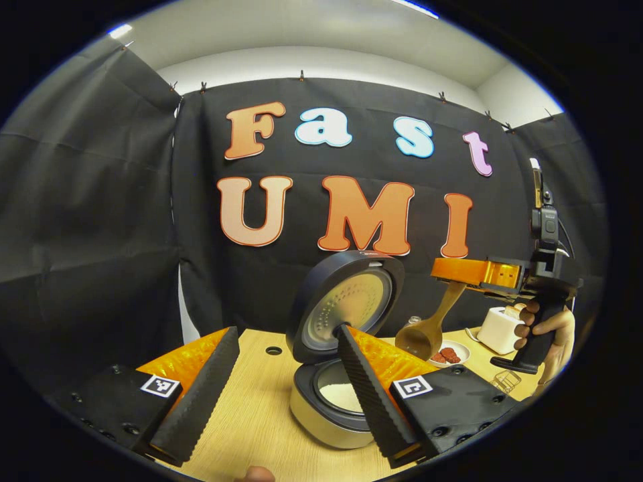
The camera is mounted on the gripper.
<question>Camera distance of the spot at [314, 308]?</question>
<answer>Its depth is about 28.6 centimeters.</answer>
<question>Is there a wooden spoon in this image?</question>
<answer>yes</answer>
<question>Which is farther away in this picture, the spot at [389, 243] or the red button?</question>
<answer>I can't answer that: there isn't a red button in the photo.</answer>
